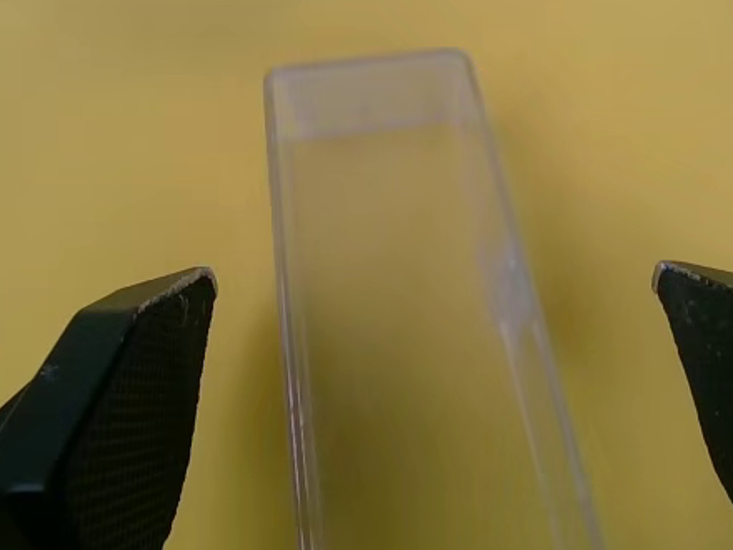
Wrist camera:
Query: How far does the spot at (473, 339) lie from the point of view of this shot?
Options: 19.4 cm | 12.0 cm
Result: 12.0 cm
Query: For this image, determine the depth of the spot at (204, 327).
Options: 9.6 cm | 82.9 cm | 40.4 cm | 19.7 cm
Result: 9.6 cm
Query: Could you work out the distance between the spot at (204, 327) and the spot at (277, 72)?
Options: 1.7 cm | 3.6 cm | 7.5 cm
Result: 7.5 cm
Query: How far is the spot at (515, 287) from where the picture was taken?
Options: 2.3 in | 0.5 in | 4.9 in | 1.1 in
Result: 4.9 in
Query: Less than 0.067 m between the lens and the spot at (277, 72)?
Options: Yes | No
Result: No
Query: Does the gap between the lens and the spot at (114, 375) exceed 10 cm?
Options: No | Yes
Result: No
